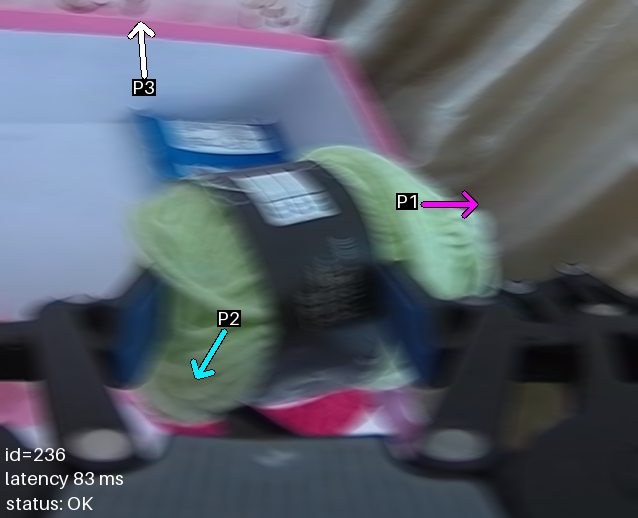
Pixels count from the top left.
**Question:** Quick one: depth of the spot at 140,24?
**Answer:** 32.6 cm

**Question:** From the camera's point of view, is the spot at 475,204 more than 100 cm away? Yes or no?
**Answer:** no

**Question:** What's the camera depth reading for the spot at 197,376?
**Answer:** 13.9 cm

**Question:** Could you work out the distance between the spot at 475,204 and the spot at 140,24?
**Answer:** 51.2 cm

